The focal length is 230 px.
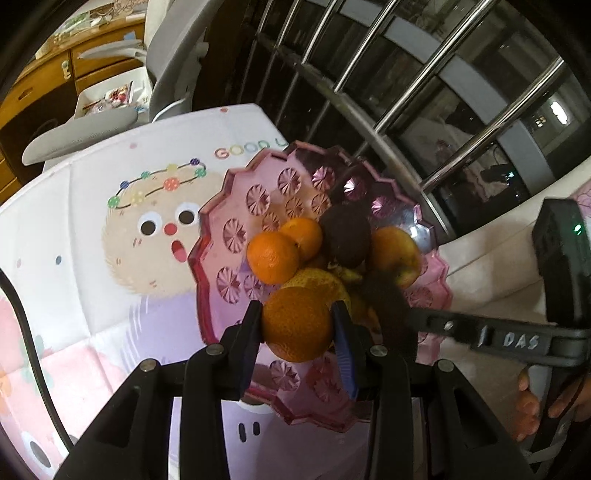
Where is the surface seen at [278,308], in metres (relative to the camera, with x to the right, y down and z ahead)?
(-0.007, 0.025, 0.098)

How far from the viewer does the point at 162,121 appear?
261 millimetres

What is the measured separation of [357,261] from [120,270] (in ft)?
0.773

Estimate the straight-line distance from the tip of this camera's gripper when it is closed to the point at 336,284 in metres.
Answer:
0.064

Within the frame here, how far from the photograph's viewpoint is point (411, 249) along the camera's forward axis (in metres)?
0.206

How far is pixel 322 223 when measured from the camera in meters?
0.220

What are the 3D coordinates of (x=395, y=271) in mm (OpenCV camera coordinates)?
(101, 20, 210)

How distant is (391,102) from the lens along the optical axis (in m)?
0.279

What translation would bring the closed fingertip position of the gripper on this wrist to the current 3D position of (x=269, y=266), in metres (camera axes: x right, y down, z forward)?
(-0.019, -0.022, 0.048)

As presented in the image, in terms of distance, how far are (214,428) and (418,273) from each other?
0.231 m

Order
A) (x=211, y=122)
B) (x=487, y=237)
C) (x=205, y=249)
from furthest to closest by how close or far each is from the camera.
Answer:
1. (x=211, y=122)
2. (x=487, y=237)
3. (x=205, y=249)

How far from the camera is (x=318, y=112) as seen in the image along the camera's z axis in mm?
392

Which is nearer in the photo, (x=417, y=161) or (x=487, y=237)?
(x=487, y=237)

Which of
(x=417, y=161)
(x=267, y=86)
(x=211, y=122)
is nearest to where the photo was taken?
(x=211, y=122)

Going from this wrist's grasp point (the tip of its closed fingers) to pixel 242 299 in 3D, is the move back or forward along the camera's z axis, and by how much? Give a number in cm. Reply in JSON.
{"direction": "forward", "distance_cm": 5.0}

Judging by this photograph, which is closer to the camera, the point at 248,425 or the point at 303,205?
the point at 248,425

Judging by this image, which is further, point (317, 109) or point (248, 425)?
point (317, 109)

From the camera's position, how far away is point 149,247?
0.200 meters

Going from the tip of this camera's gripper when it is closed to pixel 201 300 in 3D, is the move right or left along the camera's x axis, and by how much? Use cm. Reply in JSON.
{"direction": "left", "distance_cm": 6.0}

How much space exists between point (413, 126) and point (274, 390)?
1.326 ft

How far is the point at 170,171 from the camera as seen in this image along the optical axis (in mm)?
238

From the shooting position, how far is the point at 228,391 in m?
0.060

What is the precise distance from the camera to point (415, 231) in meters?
0.257

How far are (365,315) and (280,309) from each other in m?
0.128

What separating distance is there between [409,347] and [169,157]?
0.341 m

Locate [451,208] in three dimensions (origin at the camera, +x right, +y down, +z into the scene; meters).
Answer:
(0.260, -0.069, 0.306)

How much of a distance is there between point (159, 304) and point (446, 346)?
1.114 feet
